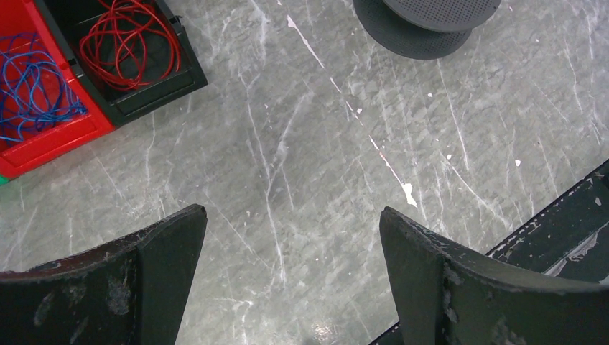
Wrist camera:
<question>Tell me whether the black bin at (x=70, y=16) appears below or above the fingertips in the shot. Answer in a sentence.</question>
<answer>The black bin at (x=70, y=16) appears above the fingertips in the shot.</answer>
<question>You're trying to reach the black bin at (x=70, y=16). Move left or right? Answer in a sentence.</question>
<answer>With the gripper as reference, the black bin at (x=70, y=16) sits to the left.</answer>
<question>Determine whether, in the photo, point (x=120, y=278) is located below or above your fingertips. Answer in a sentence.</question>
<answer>In the photo, point (x=120, y=278) is below the fingertips.</answer>
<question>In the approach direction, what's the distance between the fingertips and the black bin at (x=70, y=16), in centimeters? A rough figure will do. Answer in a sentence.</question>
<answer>The black bin at (x=70, y=16) lies ahead of the gripper tips, along the gripper axis, by 31 cm.</answer>
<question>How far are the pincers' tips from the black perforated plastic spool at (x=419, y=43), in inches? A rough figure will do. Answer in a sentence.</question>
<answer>The distance from the fingertips to the black perforated plastic spool at (x=419, y=43) is 16 in.</answer>
